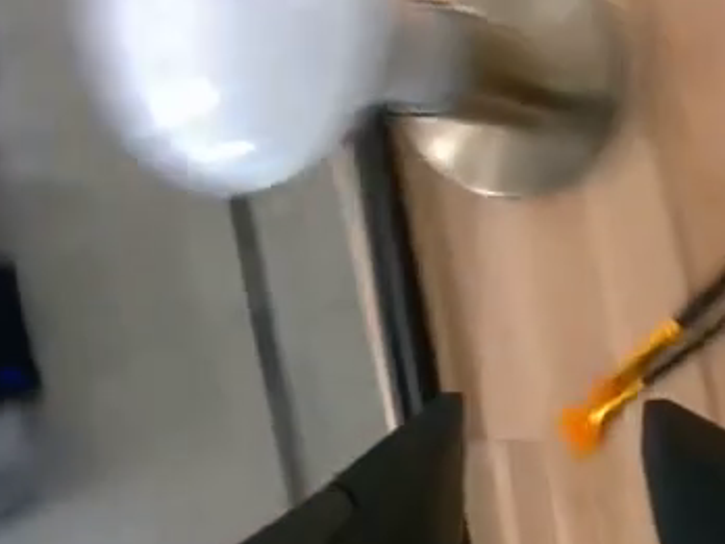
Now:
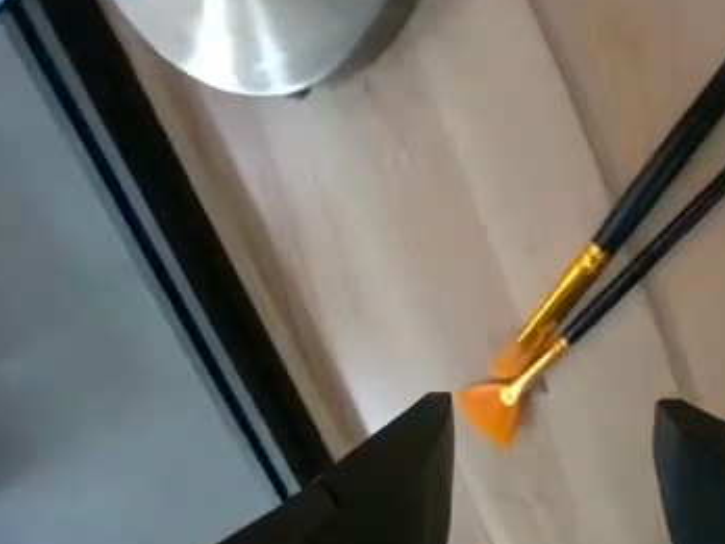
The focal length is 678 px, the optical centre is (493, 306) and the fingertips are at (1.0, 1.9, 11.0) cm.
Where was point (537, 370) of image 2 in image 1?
[618, 402]
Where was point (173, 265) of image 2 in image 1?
[394, 288]
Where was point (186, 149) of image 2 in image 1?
[417, 216]
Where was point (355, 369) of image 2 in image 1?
[489, 382]
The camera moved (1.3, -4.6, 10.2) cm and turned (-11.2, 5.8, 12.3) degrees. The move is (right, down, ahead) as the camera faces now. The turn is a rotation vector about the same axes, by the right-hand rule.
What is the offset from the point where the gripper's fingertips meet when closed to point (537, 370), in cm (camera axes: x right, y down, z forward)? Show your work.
In image 1: (618, 402)
Lens distortion: small
Corrected for the turn = (618, 402) rotated by (11.2, -5.8, -12.3) degrees = (551, 248)
Parallax in y = 248 − 370 = -122 px
Pixels from centre = 248 − 306 = -58 px
Depth = (focal length × move down − pixels from centre × move ahead) ÷ parallax = (678 × (-4.6) − (-58) × 10.2) ÷ (-122) = (-3118.8 − (-591.6)) ÷ (-122) = -2527.2 ÷ (-122) = 20.7 cm
Right of the camera = (x − centre x) × depth ÷ focal length = (537 − 493) × 20.7 ÷ 678 = 1.3 cm
Down from the camera = (y − centre y) × depth ÷ focal length = (370 − 306) × 20.7 ÷ 678 = 2.0 cm
Offset = (right, down, depth) − fingertips = (1.3, 2.0, 20.7) − (1.0, 1.9, 11.0) = (0.3, 0.1, 9.7) cm
Between the fingers? no
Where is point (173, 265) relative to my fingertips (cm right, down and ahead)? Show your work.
In image 1: (394, 288)
Lens distortion: small
Corrected for the turn = (394, 288) rotated by (11.2, -5.8, -12.3) degrees = (304, 182)
Parallax in x = 304 − 173 = 131 px
Pixels from centre = 304 − 493 = -189 px
Depth = (focal length × move right − pixels from centre × move ahead) ÷ parallax = (678 × 1.3 − (-189) × 10.2) ÷ 131 = (881.4 − (-1927.8)) ÷ 131 = 2809.2 ÷ 131 = 21.4 cm
Right of the camera = (x − centre x) × depth ÷ focal length = (173 − 493) × 21.4 ÷ 678 = -10.1 cm
Down from the camera = (y − centre y) × depth ÷ focal length = (265 − 306) × 21.4 ÷ 678 = -1.3 cm
Offset = (right, down, depth) − fingertips = (-10.1, -1.3, 21.4) − (1.0, 1.9, 11.0) = (-11.1, -3.2, 10.4) cm
Between the fingers? no
